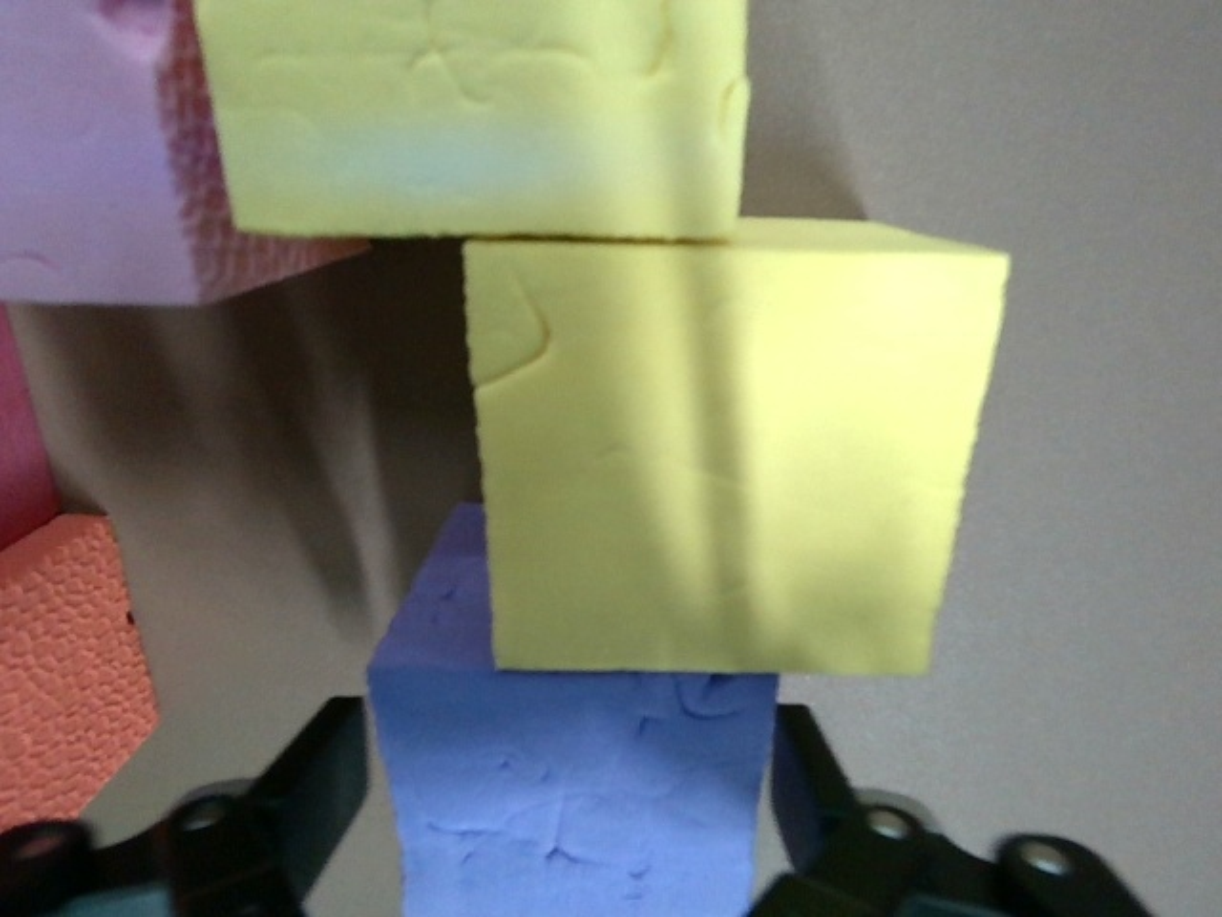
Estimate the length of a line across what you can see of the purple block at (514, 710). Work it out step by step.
Real size ~ 6.2 cm
Edge pixels: (371, 710), (778, 710)
Size in pixels = 778 - 371 = 407 px
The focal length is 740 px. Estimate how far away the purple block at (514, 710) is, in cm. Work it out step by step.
Distance = focal length * real size / size in pixels = 740 * 6.2 / 407 = 11.3 cm
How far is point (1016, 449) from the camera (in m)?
0.153
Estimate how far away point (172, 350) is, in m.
0.150
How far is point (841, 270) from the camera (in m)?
0.084
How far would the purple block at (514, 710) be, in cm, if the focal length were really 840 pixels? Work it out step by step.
Distance = focal length * real size / size in pixels = 840 * 6.2 / 407 = 12.8 cm
